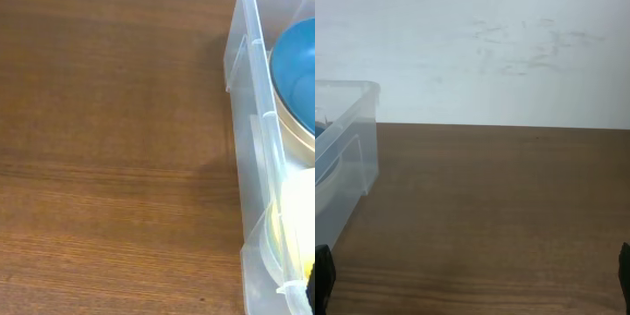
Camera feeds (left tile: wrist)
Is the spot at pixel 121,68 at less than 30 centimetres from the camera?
no
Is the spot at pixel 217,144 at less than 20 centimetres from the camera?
no
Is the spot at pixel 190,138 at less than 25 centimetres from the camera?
no
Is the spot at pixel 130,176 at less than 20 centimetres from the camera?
no
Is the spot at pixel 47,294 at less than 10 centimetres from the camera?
no
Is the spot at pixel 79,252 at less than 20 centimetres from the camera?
no
